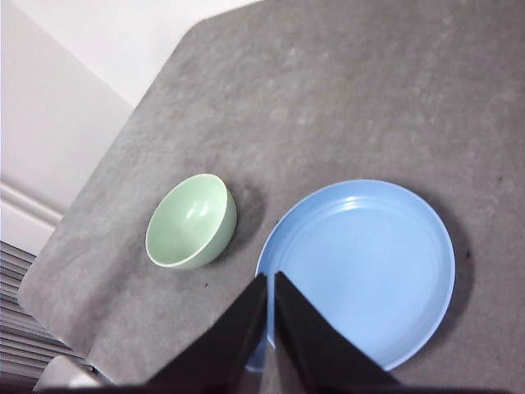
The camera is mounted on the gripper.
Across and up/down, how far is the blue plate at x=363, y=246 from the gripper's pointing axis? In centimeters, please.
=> right by 9.7 cm / down by 11.4 cm
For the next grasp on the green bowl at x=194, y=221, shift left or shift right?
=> left
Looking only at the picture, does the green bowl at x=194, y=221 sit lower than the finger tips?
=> no
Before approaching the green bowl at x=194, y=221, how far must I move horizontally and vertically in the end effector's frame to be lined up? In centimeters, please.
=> left by 11.2 cm / down by 16.3 cm
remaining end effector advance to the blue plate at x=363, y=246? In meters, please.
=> about 0.230 m
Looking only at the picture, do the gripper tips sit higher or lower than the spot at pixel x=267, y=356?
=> higher
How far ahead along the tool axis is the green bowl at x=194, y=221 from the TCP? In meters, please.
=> about 0.397 m
